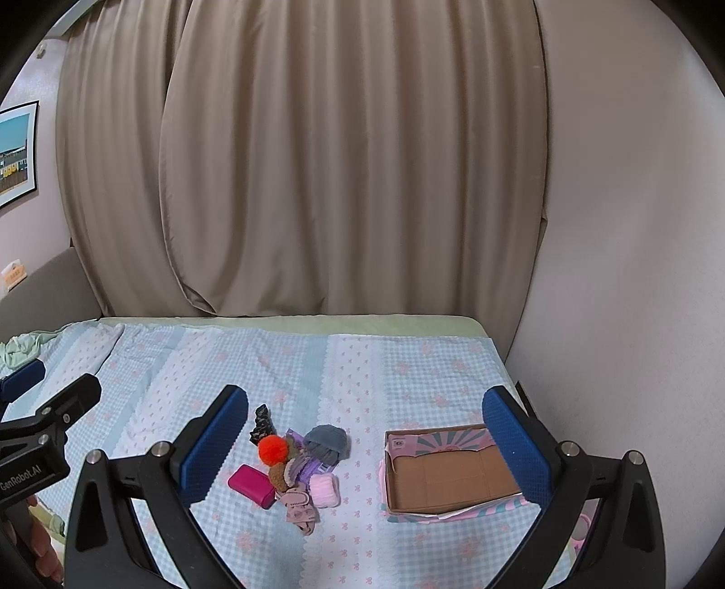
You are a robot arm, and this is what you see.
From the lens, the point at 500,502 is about 37.9 cm away.
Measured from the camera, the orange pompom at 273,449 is 51.3 cm away.
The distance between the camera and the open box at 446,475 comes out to 48.8 cm.
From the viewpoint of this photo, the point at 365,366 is 78.3 cm away.
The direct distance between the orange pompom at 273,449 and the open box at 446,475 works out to 36.8 cm.
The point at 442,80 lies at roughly 62.5 cm from the camera.
